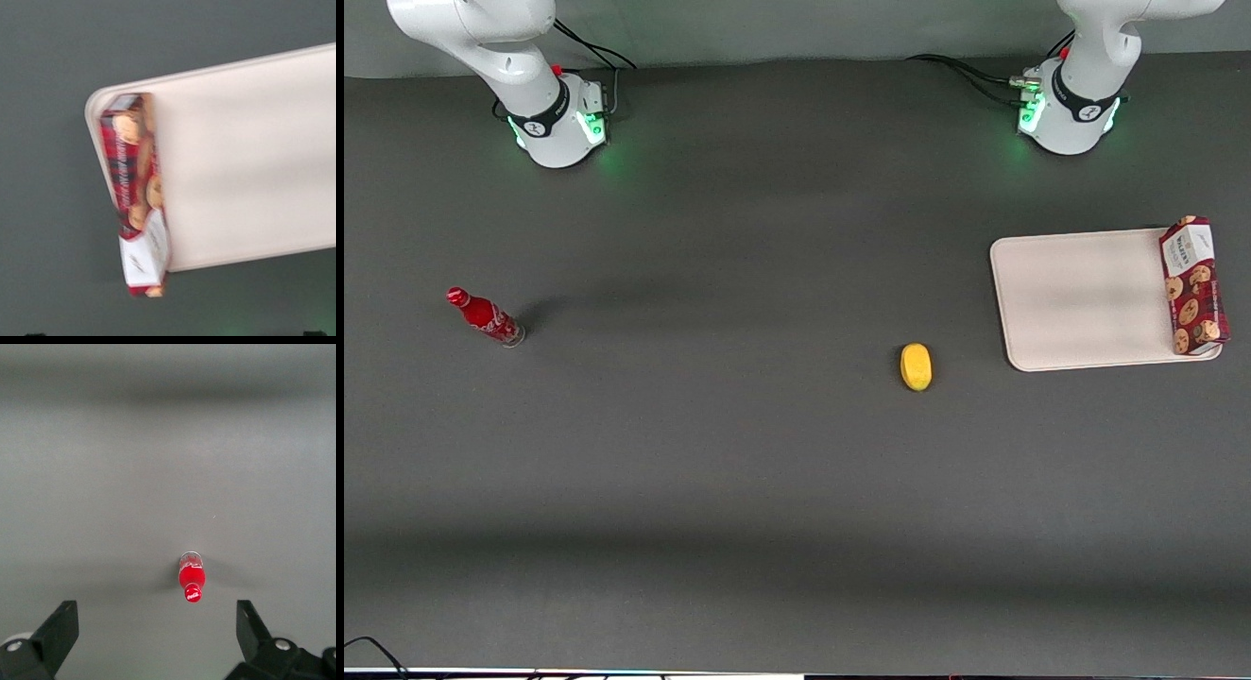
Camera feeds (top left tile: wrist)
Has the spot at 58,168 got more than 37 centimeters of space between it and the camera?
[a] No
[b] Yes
b
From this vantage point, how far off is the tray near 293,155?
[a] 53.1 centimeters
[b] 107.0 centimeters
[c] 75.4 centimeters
a
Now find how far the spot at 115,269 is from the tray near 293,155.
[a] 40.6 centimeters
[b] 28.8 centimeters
b
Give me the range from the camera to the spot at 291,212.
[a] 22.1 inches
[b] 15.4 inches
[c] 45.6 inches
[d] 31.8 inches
a
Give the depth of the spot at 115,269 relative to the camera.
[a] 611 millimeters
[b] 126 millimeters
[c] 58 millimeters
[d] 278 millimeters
a
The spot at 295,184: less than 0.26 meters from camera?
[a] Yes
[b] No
b
